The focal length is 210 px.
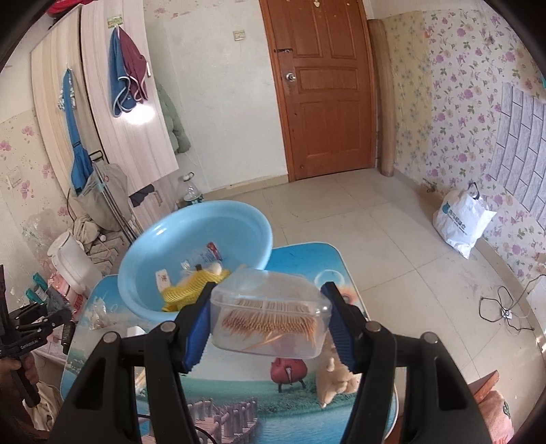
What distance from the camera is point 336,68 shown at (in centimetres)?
121.8

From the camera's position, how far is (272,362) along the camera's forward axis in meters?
0.228

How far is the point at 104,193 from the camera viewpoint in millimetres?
580

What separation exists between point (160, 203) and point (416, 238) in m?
1.679

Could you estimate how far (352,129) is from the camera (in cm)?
156.0

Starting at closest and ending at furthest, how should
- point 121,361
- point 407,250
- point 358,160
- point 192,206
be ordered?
point 121,361 → point 192,206 → point 407,250 → point 358,160

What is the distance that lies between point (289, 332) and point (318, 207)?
4.574ft

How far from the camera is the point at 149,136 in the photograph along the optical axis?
0.839 metres

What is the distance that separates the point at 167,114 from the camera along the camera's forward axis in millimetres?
1071

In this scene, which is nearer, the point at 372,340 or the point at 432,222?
the point at 372,340

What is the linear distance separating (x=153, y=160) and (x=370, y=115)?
5.670 feet

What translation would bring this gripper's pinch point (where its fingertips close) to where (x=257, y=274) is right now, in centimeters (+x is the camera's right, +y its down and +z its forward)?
(-0.9, -0.8, 0.4)

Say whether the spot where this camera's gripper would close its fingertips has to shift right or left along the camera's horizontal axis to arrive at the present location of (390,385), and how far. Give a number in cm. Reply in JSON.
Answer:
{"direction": "right", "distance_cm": 3.6}

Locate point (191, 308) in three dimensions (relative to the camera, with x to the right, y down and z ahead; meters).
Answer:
(-0.037, 0.036, 0.089)

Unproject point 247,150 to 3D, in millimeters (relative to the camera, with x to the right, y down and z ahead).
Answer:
(-180, -629, 1551)

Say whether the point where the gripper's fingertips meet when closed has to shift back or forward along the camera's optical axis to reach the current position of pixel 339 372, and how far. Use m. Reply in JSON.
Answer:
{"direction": "forward", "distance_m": 0.039}

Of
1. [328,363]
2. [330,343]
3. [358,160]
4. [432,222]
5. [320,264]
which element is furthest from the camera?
[358,160]

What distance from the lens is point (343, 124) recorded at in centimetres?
152.6

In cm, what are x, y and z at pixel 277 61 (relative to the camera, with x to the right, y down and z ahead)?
(4.8, -121.6, 114.9)

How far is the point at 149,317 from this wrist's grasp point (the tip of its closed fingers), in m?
0.167

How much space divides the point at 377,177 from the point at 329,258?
5.382ft

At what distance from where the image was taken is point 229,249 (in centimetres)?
37.7

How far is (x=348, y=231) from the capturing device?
1197mm

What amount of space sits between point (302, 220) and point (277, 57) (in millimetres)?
1204

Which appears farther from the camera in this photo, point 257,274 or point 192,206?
point 192,206

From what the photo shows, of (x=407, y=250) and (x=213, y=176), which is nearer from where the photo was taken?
(x=407, y=250)

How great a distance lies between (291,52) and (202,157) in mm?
1069
